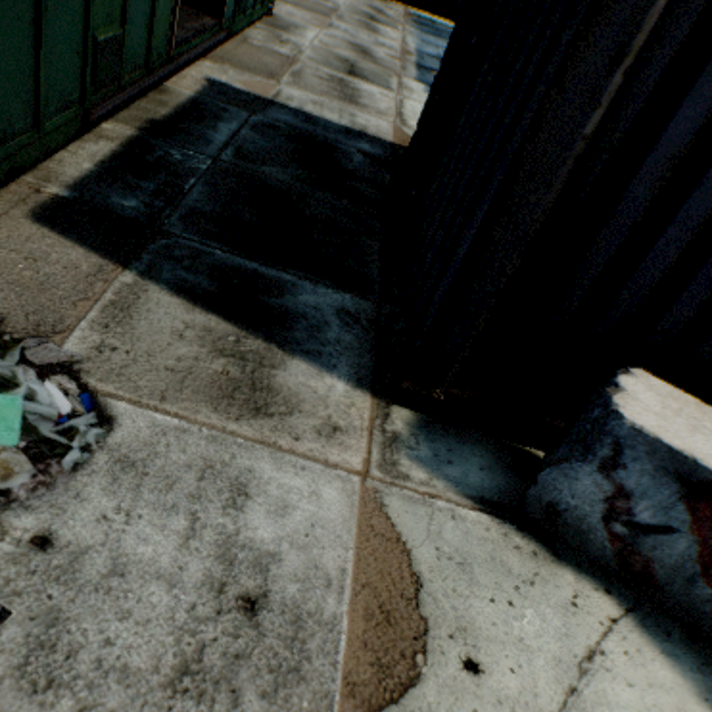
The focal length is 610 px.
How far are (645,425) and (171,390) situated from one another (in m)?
2.53

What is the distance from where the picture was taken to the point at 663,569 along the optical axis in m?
3.35

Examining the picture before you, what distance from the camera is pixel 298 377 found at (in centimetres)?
400

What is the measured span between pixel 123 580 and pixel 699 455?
2.76 m

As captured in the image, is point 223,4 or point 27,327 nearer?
point 27,327

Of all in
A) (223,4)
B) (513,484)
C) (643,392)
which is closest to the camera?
(643,392)

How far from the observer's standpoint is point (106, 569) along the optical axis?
246cm

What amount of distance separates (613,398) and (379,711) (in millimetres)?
1962

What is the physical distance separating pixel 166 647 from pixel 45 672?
17.6 inches

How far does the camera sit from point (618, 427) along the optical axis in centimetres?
322

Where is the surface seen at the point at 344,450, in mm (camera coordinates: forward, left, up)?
(3589, 81, -565)

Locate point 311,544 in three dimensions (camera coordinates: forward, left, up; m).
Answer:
(2.95, 0.23, -0.94)

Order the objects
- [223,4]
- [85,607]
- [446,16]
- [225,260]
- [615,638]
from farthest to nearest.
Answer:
[446,16] → [223,4] → [225,260] → [615,638] → [85,607]

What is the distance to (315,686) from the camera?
7.82ft

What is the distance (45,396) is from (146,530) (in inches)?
39.7

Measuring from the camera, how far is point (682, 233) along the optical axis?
11.3 feet

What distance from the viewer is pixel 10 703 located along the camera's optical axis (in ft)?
6.35

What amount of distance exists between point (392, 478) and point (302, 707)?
1.46m

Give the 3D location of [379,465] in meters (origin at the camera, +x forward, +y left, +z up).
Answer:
(3.59, -0.12, -0.65)

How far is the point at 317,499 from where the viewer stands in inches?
126

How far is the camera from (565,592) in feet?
10.8

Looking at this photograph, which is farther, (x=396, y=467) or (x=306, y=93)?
(x=306, y=93)
